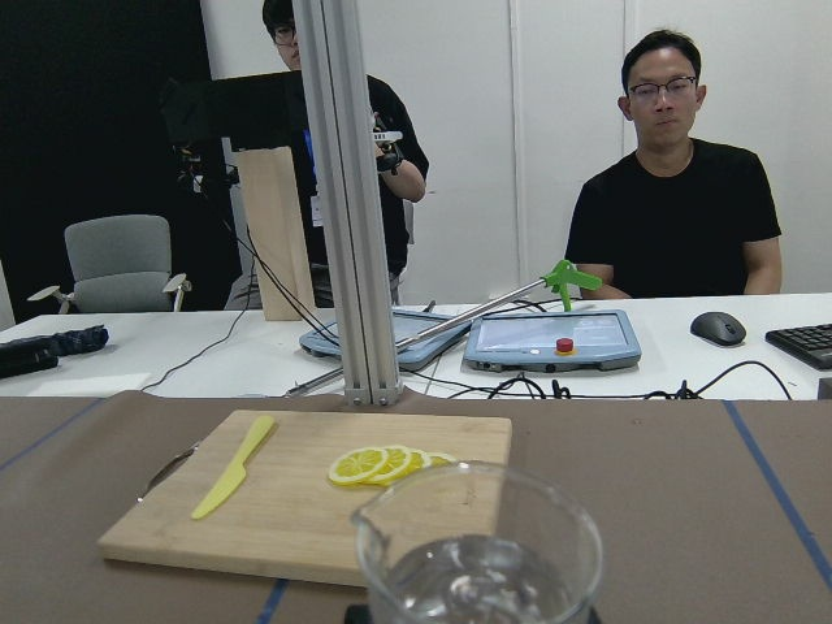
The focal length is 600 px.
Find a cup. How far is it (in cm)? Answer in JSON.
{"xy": [466, 542], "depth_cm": 13.9}
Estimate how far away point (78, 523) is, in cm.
56.5
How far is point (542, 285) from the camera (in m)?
1.229
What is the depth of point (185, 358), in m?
1.251
